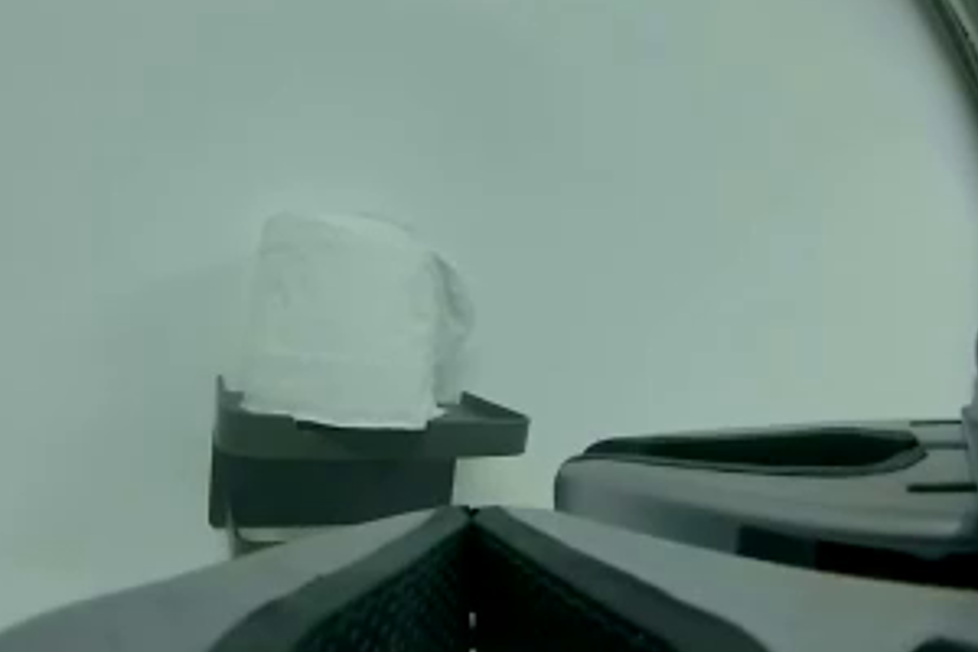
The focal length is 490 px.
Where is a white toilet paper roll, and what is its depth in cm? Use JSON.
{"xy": [360, 324], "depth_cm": 21.9}
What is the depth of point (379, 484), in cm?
31.8
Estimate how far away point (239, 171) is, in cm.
28.9
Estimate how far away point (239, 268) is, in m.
0.287
